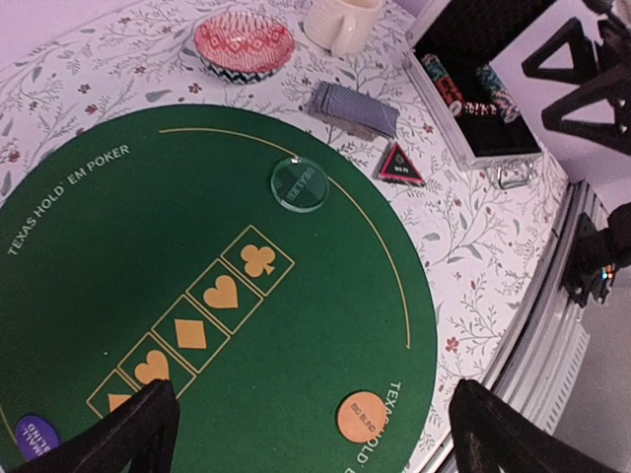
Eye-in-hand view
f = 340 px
(1) alignment move for the round orange button seen at <362, 418>?
(A) left by 44 millimetres, then down by 182 millimetres
(B) right by 44 millimetres, then up by 182 millimetres
(C) right by 44 millimetres, then down by 182 millimetres
(D) left by 44 millimetres, then up by 182 millimetres
Solution: (C)
(2) Give the along-axis distance from the fingertip plane to the round orange button seen at <362, 418>.
(A) 355 millimetres
(B) 241 millimetres
(C) 110 millimetres
(D) 163 millimetres
Solution: (C)
